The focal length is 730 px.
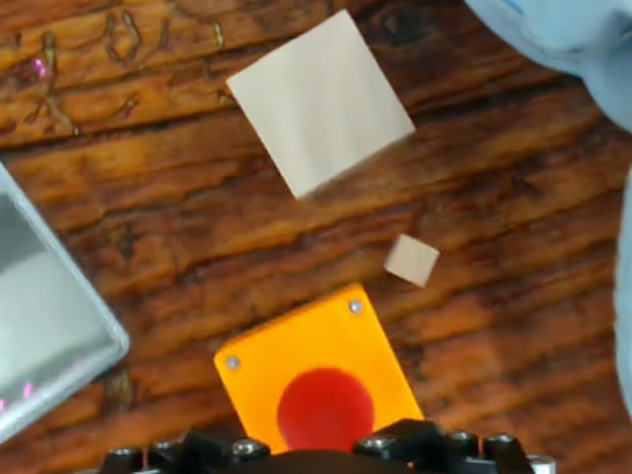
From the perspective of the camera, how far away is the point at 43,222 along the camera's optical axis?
1.333 ft

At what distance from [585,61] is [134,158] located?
0.793ft

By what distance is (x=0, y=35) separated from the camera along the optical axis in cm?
40.0

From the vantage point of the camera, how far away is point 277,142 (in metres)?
0.349

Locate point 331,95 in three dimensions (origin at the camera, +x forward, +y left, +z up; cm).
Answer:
(34.8, -0.7, 6.7)

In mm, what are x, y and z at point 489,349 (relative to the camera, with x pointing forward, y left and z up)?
(430, -102, -66)

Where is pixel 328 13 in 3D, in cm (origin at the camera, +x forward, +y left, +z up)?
(40.1, -0.7, 12.1)

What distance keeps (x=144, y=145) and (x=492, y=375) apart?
9.47 inches

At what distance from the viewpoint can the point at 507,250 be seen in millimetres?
421

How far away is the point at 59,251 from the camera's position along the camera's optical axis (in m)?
0.406

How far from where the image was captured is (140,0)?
399 millimetres

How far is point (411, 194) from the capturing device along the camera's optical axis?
1.364 feet

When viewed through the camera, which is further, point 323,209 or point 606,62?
point 323,209

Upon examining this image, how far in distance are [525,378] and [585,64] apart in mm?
183

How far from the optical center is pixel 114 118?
1.336 feet

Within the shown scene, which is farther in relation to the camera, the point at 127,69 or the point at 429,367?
the point at 429,367

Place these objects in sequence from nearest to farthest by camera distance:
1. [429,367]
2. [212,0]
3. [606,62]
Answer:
[606,62]
[212,0]
[429,367]

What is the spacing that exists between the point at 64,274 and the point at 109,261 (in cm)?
2.5

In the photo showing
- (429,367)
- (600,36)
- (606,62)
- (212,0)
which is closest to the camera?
(600,36)

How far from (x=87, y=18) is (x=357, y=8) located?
146 mm

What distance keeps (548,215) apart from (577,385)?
103 mm

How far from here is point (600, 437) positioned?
440 millimetres

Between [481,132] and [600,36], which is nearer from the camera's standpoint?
[600,36]
